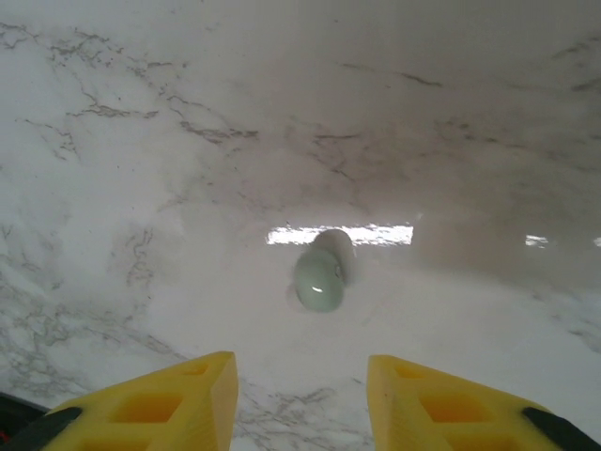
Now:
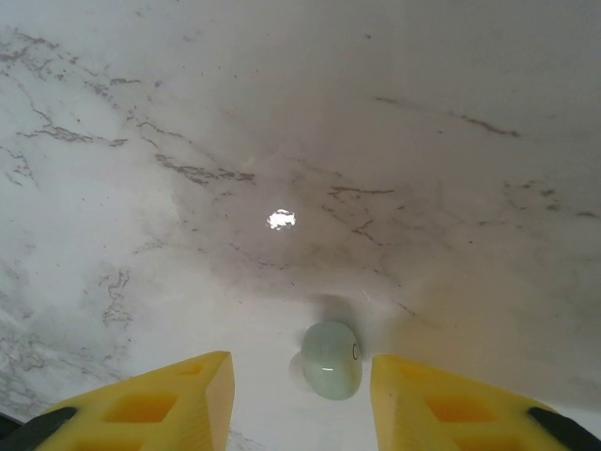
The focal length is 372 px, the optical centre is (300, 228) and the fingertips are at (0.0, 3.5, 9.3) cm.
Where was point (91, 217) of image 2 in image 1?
[124, 182]
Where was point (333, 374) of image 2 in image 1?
[322, 294]
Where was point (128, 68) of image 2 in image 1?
[162, 54]
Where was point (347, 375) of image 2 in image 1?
[332, 291]
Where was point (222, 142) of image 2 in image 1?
[233, 107]
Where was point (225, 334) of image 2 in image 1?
[233, 277]
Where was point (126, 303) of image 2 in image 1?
[148, 260]
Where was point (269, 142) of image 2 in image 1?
[268, 104]
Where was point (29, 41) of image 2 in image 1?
[85, 38]
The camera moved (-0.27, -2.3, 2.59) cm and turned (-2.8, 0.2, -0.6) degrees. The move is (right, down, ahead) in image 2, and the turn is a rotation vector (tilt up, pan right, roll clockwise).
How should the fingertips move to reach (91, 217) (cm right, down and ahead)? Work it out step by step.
Same point in image 1: (124, 182)
Lens distortion: small
With the camera's turn undone = (124, 182) rotated by (2.8, -0.2, 0.6) degrees = (122, 161)
Shift in y = 161 - 217 = -56 px
Pixels from centre = 161 - 228 = -67 px
Depth = (focal length · move down - pixels from centre · move ahead) / shift = (372 · (-2.3) - (-67) · 2.59) / (-56) = (-855.6 - (-173.53)) / (-56) = -682.07 / (-56) = 12.2 cm
Right of the camera = (x - centre x) · depth / focal length = (91 - 300) · 12.2 / 372 = -6.9 cm
Down from the camera = (y - centre y) · depth / focal length = (217 - 228) · 12.2 / 372 = -0.4 cm
From the fingertips = (right, down, depth) - fingertips = (-6.9, -0.4, 12.2) - (0.0, 3.5, 9.3) = (-6.9, -3.9, 2.9) cm
Is that point where the fingertips would close? no
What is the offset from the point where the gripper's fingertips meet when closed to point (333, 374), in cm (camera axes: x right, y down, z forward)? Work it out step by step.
Same point in image 1: (322, 294)
Lens distortion: small
With the camera's turn undone = (322, 294) rotated by (2.8, -0.2, 0.6) degrees = (320, 276)
Shift in y = 276 - 374 = -98 px
Pixels from centre = 276 - 228 = 48 px
Depth = (focal length · move down - pixels from centre · move ahead) / shift = (372 · (-2.3) - 48 · 2.59) / (-98) = (-855.6 - 124.32) / (-98) = -979.92 / (-98) = 10.0 cm
Right of the camera = (x - centre x) · depth / focal length = (333 - 300) · 10.0 / 372 = 0.9 cm
Down from the camera = (y - centre y) · depth / focal length = (374 - 228) · 10.0 / 372 = 3.9 cm
From the fingertips = (right, down, depth) - fingertips = (0.9, 3.9, 10.0) - (0.0, 3.5, 9.3) = (0.9, 0.4, 0.7) cm
Is that point where the fingertips would close? yes
